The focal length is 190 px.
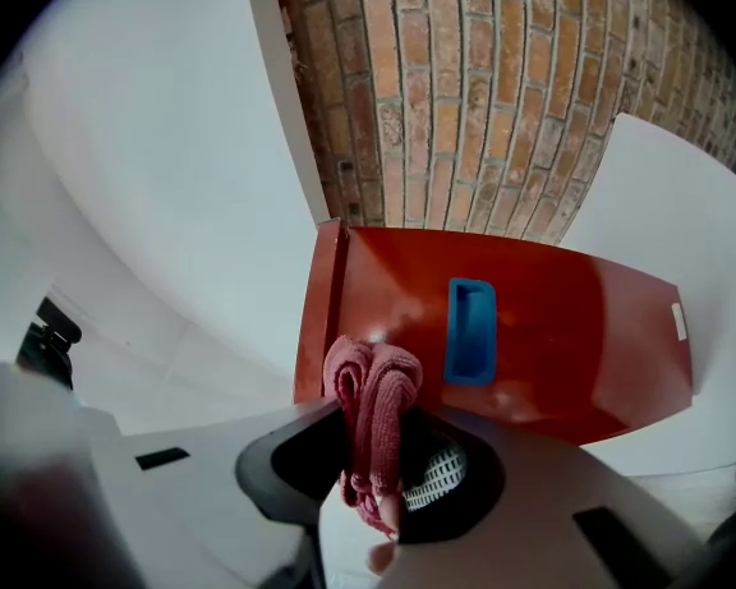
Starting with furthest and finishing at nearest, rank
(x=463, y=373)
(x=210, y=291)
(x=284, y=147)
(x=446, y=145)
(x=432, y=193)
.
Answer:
(x=210, y=291)
(x=432, y=193)
(x=446, y=145)
(x=284, y=147)
(x=463, y=373)

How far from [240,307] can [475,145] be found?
1143 mm

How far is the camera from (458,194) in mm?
428

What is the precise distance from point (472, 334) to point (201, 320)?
1967 millimetres

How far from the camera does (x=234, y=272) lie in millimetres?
661

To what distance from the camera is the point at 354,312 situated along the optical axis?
0.486 feet

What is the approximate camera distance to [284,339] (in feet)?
3.922

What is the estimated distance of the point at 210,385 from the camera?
1639 mm

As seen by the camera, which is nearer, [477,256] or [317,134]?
[477,256]

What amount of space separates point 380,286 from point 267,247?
1.595ft

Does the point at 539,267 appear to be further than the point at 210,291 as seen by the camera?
No

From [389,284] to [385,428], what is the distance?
0.102 meters

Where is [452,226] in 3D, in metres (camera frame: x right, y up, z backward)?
(0.240, 0.194, -0.505)

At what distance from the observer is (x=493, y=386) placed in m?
0.110

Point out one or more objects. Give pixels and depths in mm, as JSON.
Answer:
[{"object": "cloth", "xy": [375, 408], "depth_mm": 84}]

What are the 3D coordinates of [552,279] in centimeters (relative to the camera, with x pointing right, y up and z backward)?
(15.9, 1.4, -12.7)

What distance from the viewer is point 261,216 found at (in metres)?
0.427

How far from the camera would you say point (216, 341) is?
174.8 cm
